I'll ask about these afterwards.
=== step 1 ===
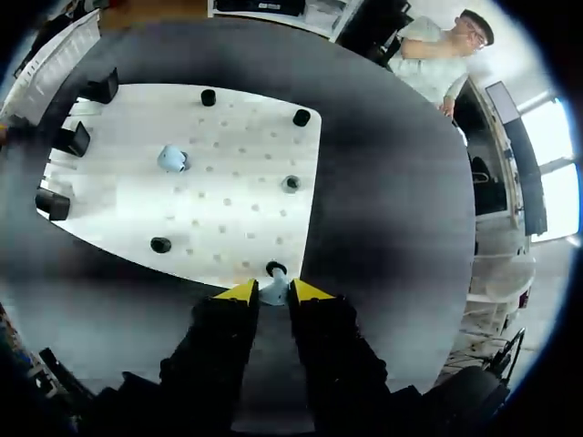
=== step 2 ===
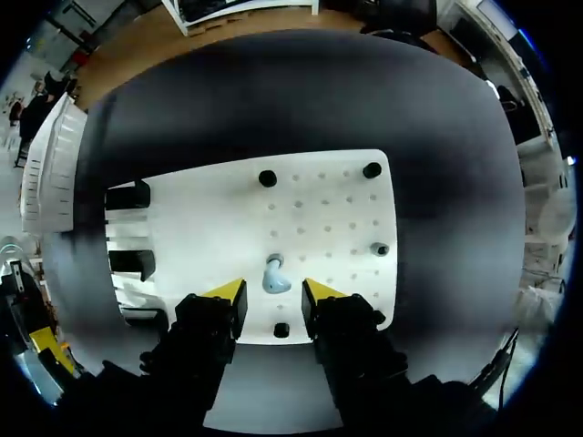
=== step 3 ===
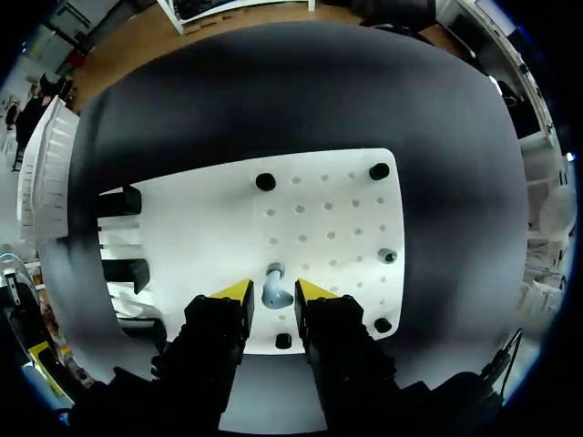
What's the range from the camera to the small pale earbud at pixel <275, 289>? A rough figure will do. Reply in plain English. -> About 94 mm from the camera.
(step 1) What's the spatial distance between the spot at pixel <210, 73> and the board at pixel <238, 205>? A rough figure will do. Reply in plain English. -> It's about 142 mm.
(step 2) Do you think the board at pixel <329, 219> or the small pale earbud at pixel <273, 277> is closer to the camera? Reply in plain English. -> The small pale earbud is nearer.
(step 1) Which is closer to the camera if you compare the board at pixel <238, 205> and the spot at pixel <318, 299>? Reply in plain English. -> The spot at pixel <318, 299> is nearer the lens.
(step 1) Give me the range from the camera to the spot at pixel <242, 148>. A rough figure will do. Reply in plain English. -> It's about 139 mm away.
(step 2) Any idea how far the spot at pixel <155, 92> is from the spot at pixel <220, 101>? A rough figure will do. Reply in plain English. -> Looks like 108 mm.
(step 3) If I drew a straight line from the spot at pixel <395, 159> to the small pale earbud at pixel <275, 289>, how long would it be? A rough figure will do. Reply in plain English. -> Around 133 mm.
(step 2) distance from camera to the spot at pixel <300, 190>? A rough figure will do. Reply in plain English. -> The spot at pixel <300, 190> sits about 144 mm away.
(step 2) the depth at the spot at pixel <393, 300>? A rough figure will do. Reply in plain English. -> Somewhere near 135 mm.
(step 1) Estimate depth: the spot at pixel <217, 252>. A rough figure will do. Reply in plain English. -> It's 125 mm away.
